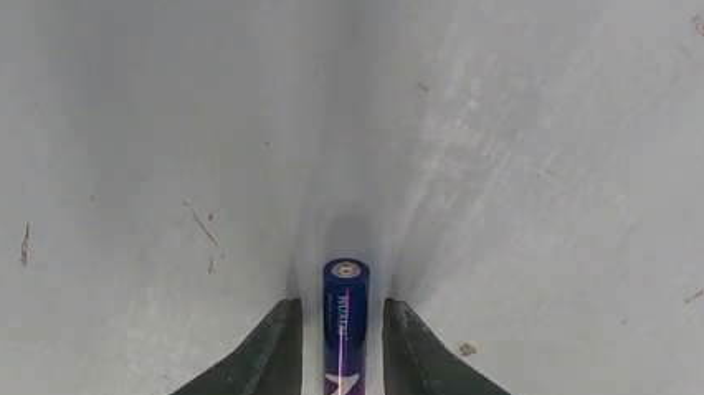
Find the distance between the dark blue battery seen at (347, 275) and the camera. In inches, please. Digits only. 5.6
